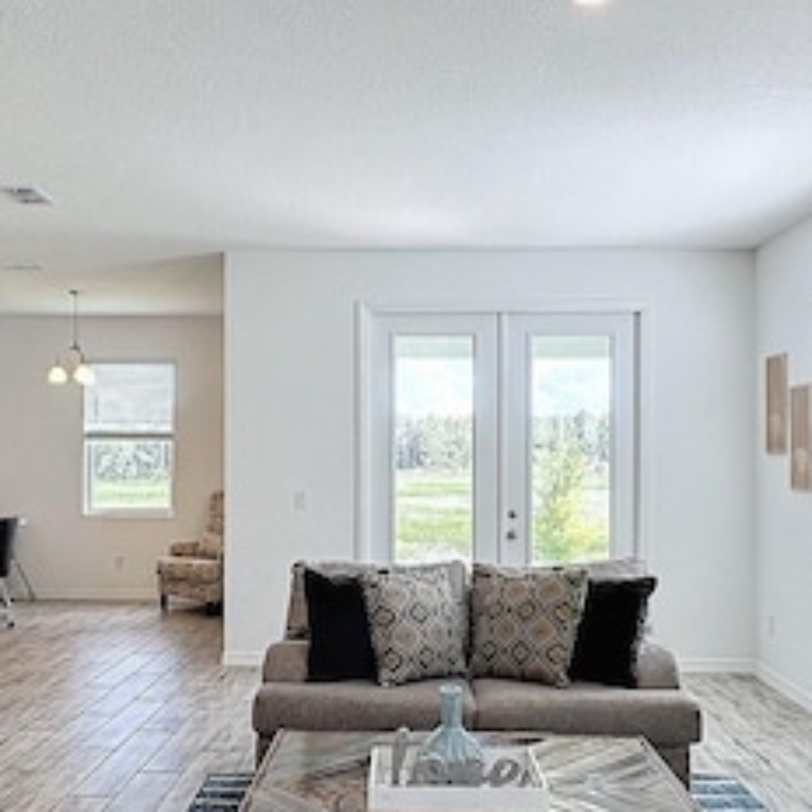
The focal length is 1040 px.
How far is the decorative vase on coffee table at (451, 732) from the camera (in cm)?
275.0
